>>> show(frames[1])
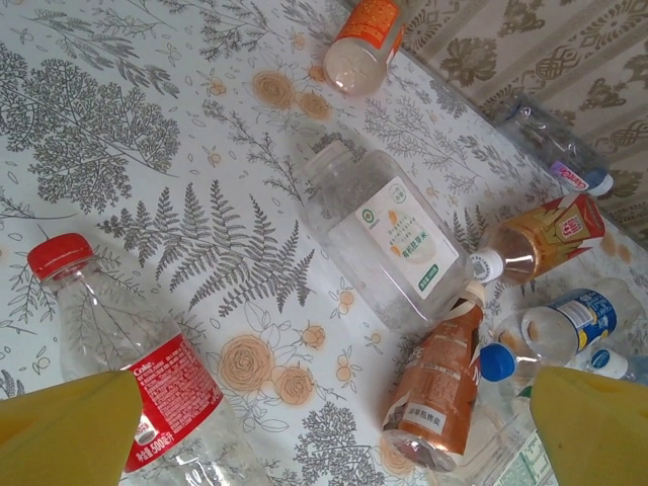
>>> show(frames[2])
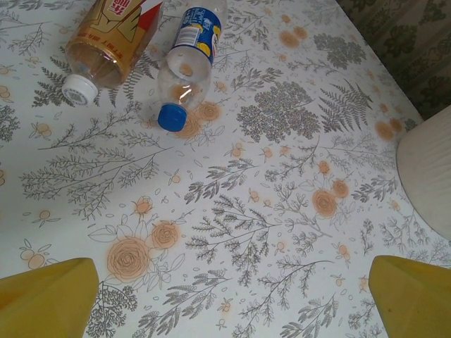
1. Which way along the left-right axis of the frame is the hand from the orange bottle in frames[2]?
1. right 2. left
1
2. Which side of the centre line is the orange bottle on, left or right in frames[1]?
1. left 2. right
2
